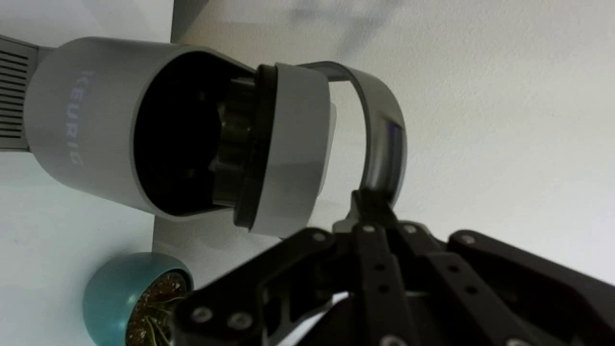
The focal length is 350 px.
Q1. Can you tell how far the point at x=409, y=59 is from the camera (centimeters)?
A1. ~66.6 cm

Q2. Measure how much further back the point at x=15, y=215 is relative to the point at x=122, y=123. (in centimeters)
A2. ~22.6 cm

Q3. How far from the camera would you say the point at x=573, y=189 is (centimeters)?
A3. ~58.7 cm

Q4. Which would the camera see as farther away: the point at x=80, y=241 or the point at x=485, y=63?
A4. the point at x=485, y=63

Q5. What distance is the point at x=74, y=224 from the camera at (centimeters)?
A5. ~47.7 cm

